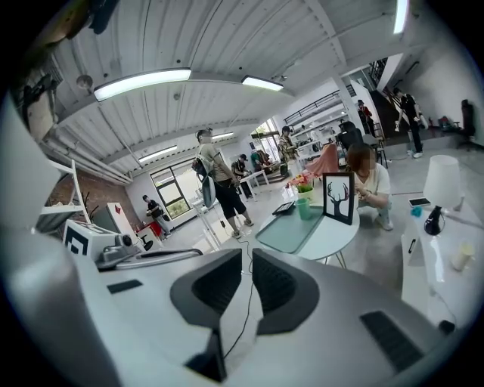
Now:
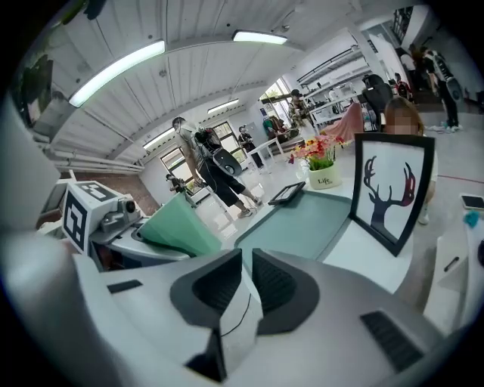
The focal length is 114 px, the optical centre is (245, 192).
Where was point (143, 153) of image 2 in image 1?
[135, 165]
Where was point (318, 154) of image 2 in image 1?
[303, 183]
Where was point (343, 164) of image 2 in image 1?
[319, 191]
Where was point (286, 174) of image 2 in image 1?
[270, 203]
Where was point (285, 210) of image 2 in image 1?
[284, 217]
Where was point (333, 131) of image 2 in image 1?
[312, 166]
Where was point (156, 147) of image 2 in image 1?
[149, 163]
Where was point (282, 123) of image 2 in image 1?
[268, 157]
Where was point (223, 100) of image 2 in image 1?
[219, 132]
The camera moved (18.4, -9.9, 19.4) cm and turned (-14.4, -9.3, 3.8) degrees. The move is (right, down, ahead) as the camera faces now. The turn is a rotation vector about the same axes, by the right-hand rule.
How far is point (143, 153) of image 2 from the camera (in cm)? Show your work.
In image 1: (135, 165)
Lens distortion: too large to triangulate
Estimated depth ≈ 305.0 cm
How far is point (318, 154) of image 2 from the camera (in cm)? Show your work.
In image 1: (303, 183)
Lens distortion: too large to triangulate
Estimated depth ≈ 32.1 cm
